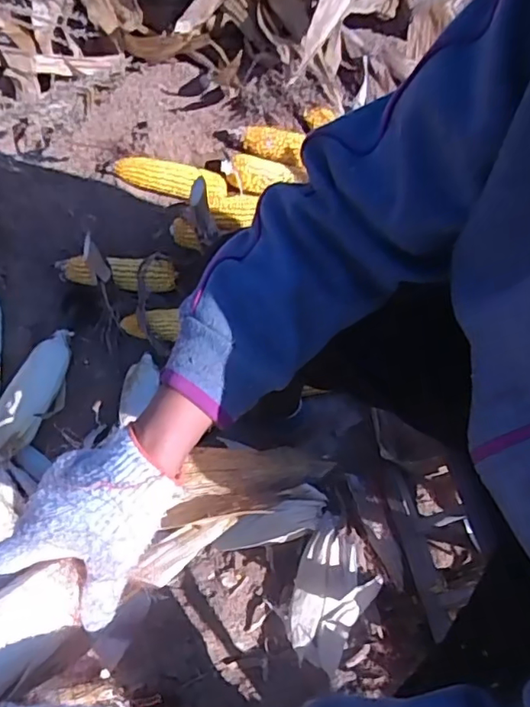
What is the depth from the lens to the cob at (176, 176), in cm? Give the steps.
Edges: (112, 166), (228, 191)
Actual size parallel to the image plane ≈ 19.3 cm
Apparent size = √((228 − 112)² + (191 − 166)²) = 119 px
Focal length ≈ 550 px
Distance from the camera = focal length × actual size ÷ apparent size = 550 × 19.3 ÷ 119 = 89.2 cm
